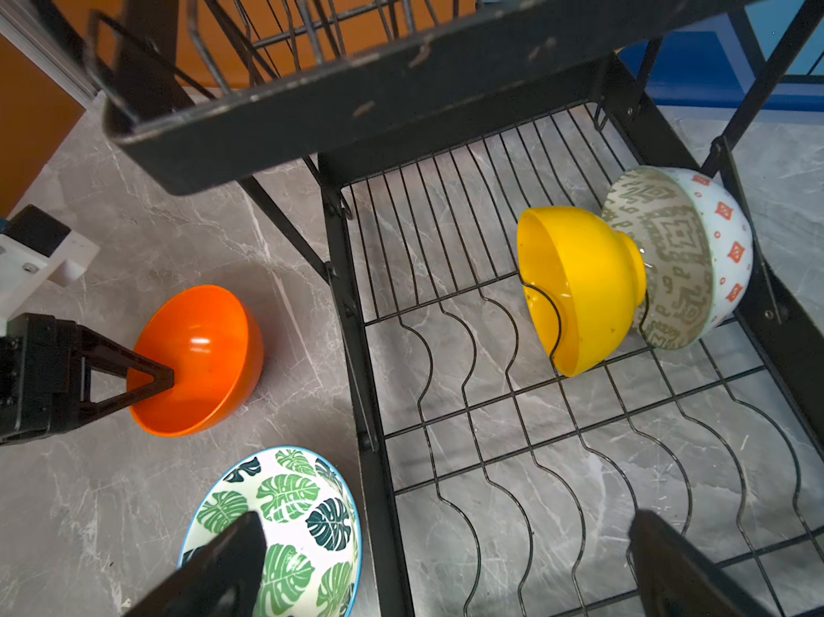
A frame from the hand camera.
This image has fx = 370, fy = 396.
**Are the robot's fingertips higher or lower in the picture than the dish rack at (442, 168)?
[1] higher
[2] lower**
2

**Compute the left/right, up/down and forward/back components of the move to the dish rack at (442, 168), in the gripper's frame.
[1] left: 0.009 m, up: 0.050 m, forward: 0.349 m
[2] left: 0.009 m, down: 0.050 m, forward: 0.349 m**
1

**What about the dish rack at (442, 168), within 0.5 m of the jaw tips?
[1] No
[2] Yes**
2

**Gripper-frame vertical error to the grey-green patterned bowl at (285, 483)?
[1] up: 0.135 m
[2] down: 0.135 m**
2

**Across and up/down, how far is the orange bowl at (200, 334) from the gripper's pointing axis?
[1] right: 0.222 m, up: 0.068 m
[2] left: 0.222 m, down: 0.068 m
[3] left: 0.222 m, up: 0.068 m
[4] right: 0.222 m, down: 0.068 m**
2

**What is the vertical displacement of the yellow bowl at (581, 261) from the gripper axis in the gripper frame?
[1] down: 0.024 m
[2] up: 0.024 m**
2

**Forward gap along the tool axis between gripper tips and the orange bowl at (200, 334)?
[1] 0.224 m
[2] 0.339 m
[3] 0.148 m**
1

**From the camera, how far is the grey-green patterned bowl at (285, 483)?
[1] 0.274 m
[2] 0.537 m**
1

